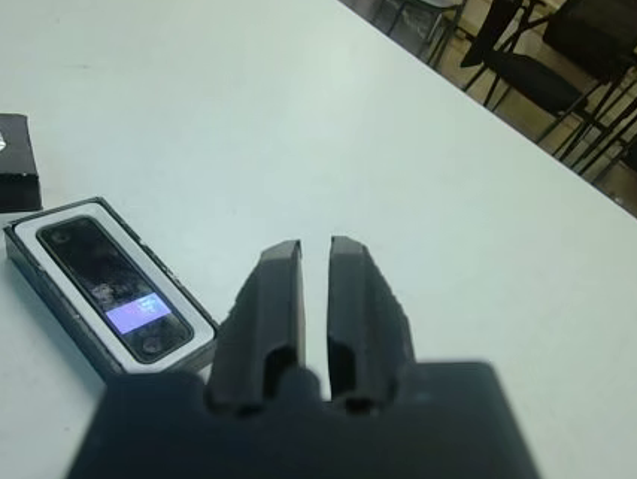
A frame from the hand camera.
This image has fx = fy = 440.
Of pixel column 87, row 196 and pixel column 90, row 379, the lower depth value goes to pixel column 90, row 379.
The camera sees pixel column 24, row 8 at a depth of 38 centimeters.
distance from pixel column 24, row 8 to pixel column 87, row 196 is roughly 24 centimeters
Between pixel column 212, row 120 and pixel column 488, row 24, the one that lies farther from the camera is pixel column 488, row 24.
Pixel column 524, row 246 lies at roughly 41 centimeters from the camera.
